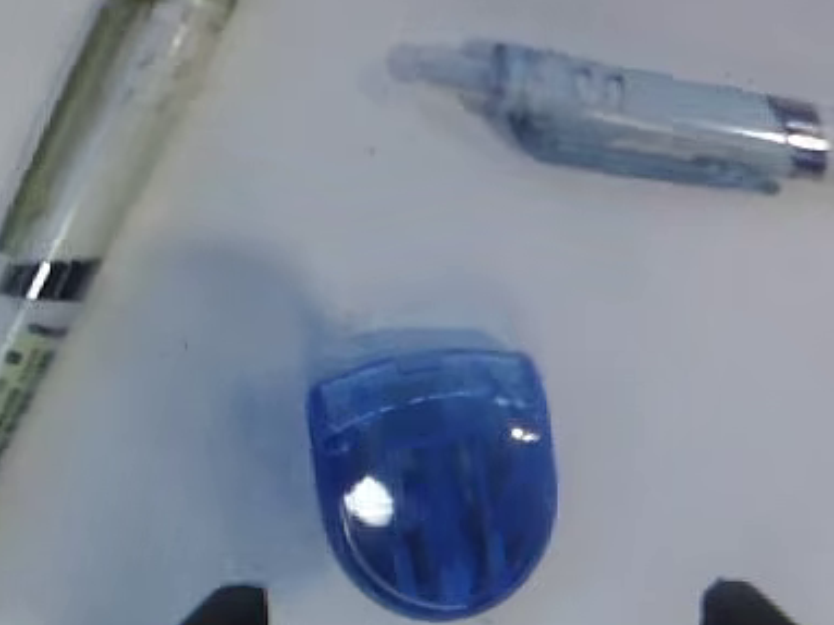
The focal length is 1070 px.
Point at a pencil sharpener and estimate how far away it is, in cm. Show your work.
Position in the image: (432, 469)
Edge pixels: (417, 329), (453, 619)
Size in the image = sqrt((453 - 417)^2 + (619 - 329)^2) = 292 px
Physical size: about 4.6 cm
Depth = focal length * physical size / size in the image = 1070 * 4.6 / 292 = 16.9 cm
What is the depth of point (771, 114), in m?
0.162
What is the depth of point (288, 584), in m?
0.178
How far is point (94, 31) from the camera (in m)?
0.149
